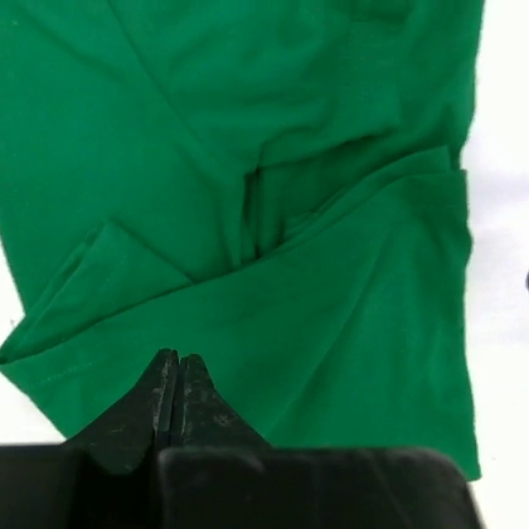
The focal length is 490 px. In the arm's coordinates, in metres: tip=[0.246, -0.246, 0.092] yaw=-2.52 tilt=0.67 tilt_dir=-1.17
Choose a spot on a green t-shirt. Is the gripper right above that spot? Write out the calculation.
Green t-shirt: pixel (325, 315)
Spot straight below the gripper: (163, 308)
Error right in the picture ≈ 0.074 m
Error up in the picture ≈ -0.006 m
Picture right, in the arm's axes = (cos(yaw), sin(yaw)) = (cos(-2.52), sin(-2.52)) = (-0.813, -0.582)
Picture up, in the arm's axes = (-sin(yaw), cos(yaw)) = (0.582, -0.813)
Move = error right * picture right + error up * picture up = 0.074 * (-0.813, -0.582) + (-0.006) * (0.582, -0.813) = (-0.064, -0.038) m
Target = tip + move = (0.246, -0.246) + (-0.064, -0.038) = (0.182, -0.284) m
Distance to move = sqrt((-0.064)^2 + (-0.038)^2) = 0.074 m
Lined up (within 0.02 m)? 0.074 >= 0.02, so no
